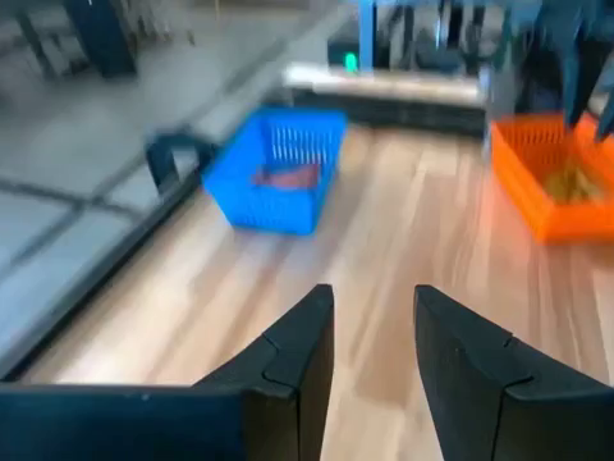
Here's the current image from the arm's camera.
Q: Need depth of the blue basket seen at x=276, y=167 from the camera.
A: The estimated depth of the blue basket seen at x=276, y=167 from the camera is 51.0 centimetres.
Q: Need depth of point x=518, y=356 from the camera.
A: The estimated depth of point x=518, y=356 from the camera is 6.4 centimetres.
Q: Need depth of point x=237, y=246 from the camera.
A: The estimated depth of point x=237, y=246 from the camera is 41.3 centimetres.
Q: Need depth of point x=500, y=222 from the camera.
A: The estimated depth of point x=500, y=222 from the camera is 40.2 centimetres.
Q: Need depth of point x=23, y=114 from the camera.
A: The estimated depth of point x=23, y=114 from the camera is 284.1 centimetres.
